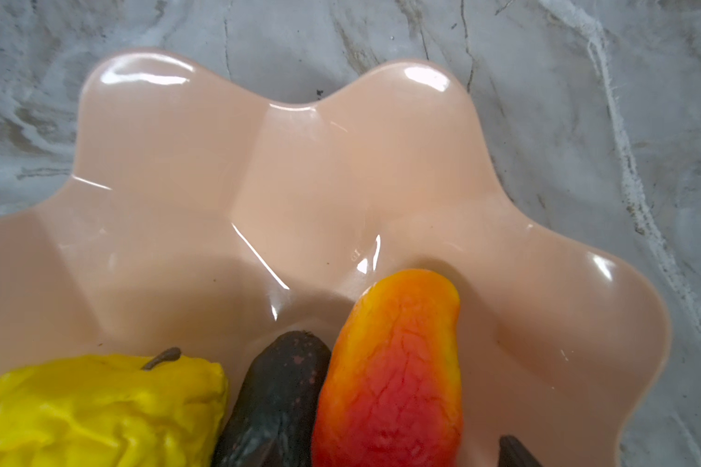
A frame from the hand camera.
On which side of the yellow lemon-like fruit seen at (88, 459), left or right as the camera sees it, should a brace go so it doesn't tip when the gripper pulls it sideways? Right.
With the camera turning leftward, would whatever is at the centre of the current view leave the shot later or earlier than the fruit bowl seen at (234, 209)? Earlier.
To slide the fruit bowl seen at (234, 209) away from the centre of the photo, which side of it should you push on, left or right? Right.
